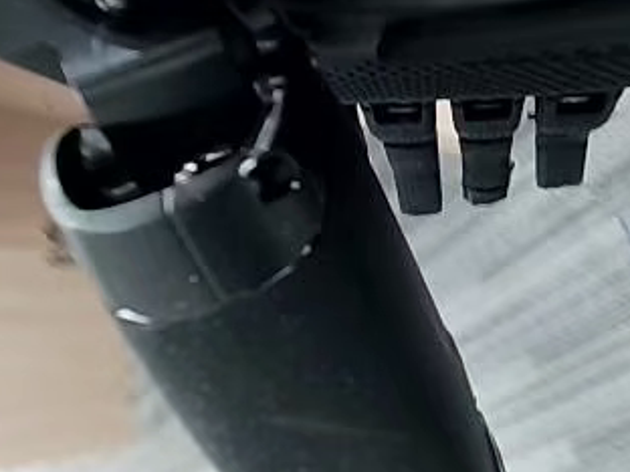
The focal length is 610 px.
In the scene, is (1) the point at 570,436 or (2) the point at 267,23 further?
(1) the point at 570,436

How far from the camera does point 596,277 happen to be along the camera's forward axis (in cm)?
60.9

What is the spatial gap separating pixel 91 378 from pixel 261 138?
1.29 meters

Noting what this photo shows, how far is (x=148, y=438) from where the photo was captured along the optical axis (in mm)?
1276

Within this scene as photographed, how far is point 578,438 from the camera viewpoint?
61.7cm

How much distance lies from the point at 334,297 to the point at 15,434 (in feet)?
4.03

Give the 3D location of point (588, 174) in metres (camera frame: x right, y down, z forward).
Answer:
(0.293, -0.067, 0.620)

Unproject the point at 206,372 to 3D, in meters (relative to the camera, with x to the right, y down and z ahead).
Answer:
(-0.011, 0.014, 0.065)

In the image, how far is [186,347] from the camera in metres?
0.07

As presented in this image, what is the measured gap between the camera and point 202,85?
2.41 inches

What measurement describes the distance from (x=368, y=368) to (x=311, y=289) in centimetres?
1.1

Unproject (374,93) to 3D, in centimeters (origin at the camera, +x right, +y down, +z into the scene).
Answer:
(0.7, -1.7, 7.2)

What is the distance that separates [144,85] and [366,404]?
0.04 m

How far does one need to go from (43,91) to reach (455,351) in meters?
1.38

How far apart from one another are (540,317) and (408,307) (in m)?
0.64

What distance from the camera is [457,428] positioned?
0.240ft

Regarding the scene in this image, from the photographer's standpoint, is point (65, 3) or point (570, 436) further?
point (570, 436)

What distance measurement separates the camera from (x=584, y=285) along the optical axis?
0.62 m

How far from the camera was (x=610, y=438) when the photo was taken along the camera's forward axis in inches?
23.26

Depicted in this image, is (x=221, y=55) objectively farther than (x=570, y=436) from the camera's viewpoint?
No

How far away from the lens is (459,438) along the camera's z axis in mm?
73
